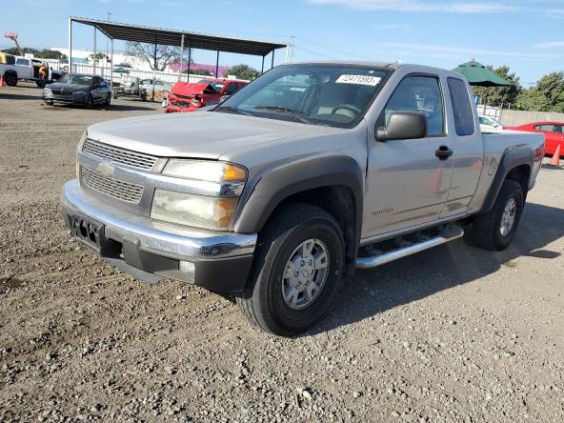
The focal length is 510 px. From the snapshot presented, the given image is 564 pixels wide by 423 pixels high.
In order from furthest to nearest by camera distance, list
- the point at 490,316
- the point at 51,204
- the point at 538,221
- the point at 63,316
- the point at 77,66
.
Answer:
1. the point at 77,66
2. the point at 538,221
3. the point at 51,204
4. the point at 490,316
5. the point at 63,316

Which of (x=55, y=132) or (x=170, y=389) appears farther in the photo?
(x=55, y=132)

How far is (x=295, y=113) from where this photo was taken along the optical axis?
4.04 metres

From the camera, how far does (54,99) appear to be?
2129 cm

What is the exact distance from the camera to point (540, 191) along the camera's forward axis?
433 inches

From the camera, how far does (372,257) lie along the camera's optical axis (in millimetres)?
3963

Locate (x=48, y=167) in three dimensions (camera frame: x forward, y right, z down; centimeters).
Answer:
(842, -384, -73)

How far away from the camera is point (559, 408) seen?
302 cm

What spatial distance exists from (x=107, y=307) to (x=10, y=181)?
4.35m

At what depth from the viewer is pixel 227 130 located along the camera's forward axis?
3505mm

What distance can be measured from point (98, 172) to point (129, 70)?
4117cm

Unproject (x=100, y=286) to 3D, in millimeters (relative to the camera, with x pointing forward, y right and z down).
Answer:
(3960, -1404, 579)

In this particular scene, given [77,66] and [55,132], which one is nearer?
[55,132]

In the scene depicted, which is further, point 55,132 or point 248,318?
point 55,132

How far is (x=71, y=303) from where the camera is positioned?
3619mm

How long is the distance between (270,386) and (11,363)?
145 centimetres

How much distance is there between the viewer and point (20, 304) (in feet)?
11.6

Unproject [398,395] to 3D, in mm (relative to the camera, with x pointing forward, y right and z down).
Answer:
(2971, 678, 1071)

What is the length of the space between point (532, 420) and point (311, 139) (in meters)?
2.10

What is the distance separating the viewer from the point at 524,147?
5.91 m

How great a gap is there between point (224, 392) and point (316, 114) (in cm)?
218

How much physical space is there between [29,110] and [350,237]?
724 inches

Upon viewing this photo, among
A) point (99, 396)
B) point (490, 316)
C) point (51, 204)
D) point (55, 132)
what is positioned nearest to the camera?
point (99, 396)
